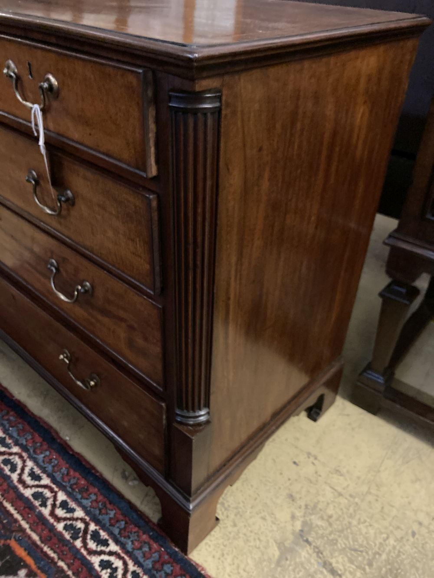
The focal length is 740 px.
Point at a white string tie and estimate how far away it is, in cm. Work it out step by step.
Pixel: (41, 142)
Edges: (34, 105), (55, 203)
Apparent size = √((55 - 34)² + (203 - 105)²) = 100 px
Real size ≈ 15.8 cm
Distance = focal length × real size / apparent size = 740 × 15.8 / 100 = 116.9 cm
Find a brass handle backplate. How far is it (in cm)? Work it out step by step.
Pixel: (43, 86)
Edges: (3, 71), (57, 97)
Apparent size = √((57 - 3)² + (97 - 71)²) = 60 px
Real size ≈ 9.0 cm
Distance = focal length × real size / apparent size = 740 × 9.0 / 60 = 111.0 cm
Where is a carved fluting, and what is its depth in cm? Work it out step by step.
Pixel: (194, 243)
Edges: (192, 423), (194, 93)
Apparent size = √((194 - 192)² + (423 - 93)²) = 330 px
Real size ≈ 47.3 cm
Distance = focal length × real size / apparent size = 740 × 47.3 / 330 = 106.1 cm
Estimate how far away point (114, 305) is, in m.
1.267
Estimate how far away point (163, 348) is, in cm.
121.4
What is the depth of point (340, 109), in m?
1.192
